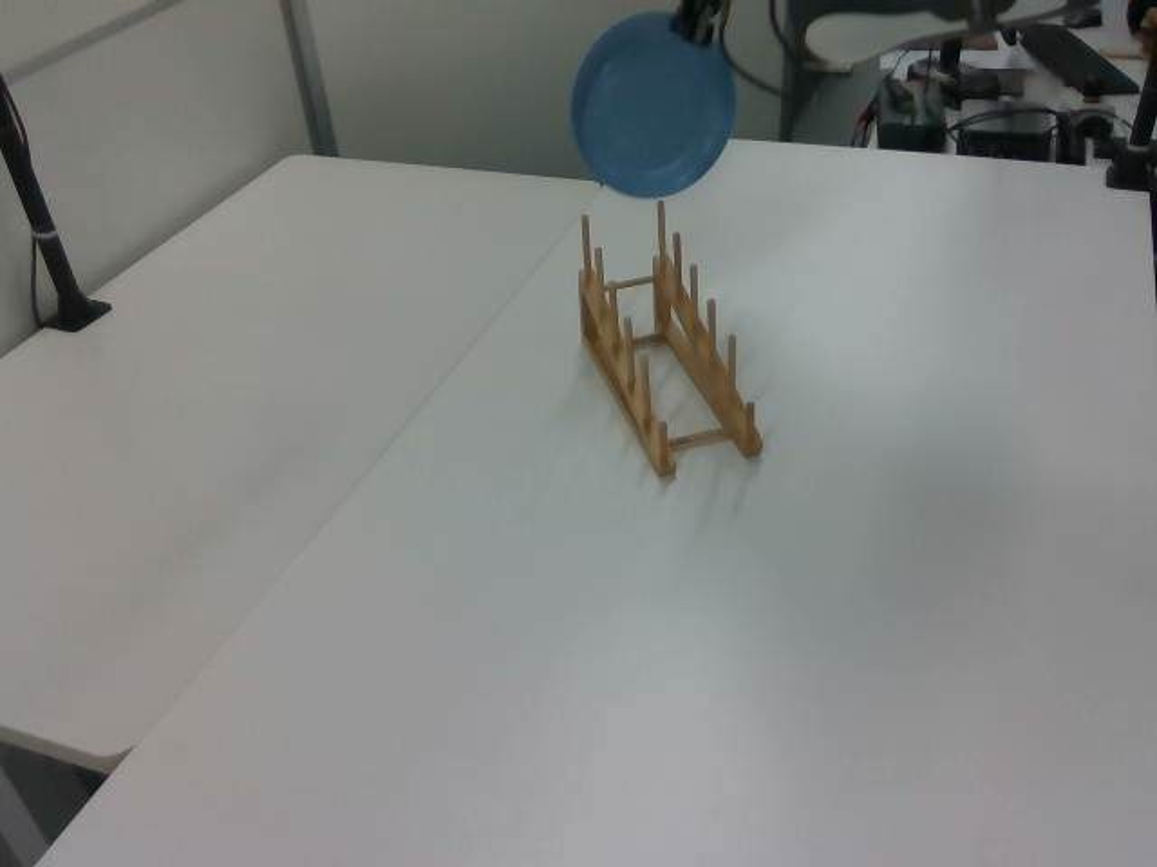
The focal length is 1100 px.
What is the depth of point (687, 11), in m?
1.17
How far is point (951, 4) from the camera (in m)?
0.89
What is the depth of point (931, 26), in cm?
91.4
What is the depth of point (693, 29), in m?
1.13
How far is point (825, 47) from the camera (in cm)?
95.7
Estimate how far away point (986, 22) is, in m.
0.90
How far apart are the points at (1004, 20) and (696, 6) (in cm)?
34.1
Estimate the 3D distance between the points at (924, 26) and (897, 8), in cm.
3.0
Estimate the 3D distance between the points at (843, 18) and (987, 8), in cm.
11.4
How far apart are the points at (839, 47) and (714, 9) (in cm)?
21.5
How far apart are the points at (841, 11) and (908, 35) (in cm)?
6.1
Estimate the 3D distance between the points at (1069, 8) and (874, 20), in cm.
15.0
